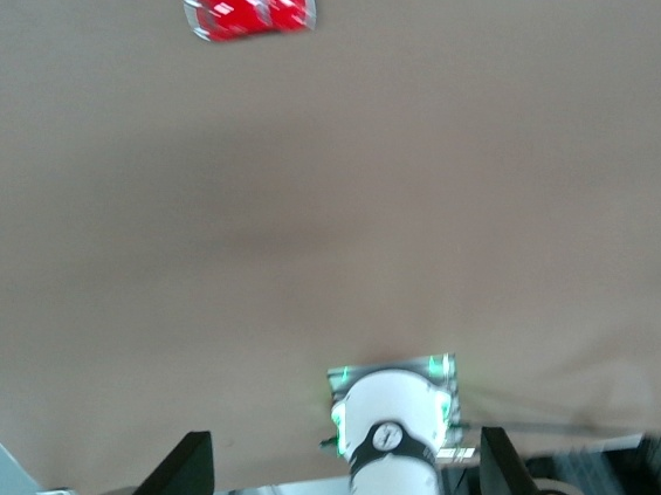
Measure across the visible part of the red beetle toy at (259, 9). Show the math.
True size ≈ 12.3 cm
Edge pixels: (187, 16), (314, 4)
Size in pixels = √((314 − 187)² + (16 − 4)²) = 128 px
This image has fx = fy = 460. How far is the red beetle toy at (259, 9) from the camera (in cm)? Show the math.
Depth = focal length × true size / size in pixels = 460 × 12.3 / 128 = 44.2 cm
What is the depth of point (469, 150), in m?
0.51
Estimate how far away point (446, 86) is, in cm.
47.3
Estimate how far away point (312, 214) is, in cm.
54.7
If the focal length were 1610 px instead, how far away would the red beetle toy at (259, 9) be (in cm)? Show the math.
Depth = focal length × true size / size in pixels = 1610 × 12.3 / 128 = 154.7 cm
